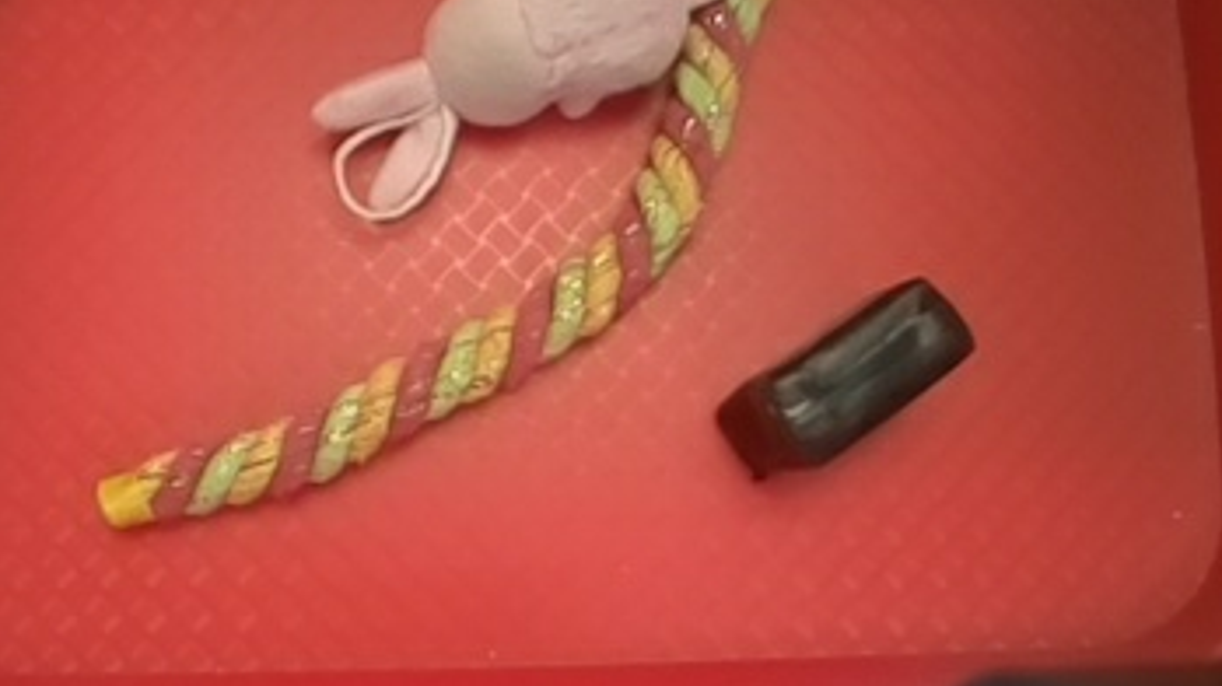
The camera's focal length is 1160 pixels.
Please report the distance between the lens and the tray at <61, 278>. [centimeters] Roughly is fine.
It's 30 cm away.
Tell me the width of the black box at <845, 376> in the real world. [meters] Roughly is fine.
About 0.02 m.
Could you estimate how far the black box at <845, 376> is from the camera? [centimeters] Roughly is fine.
26 cm.
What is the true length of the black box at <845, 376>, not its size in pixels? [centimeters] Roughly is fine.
6 cm or so.
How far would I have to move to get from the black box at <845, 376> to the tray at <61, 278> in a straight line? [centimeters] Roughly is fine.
Looks like 20 cm.
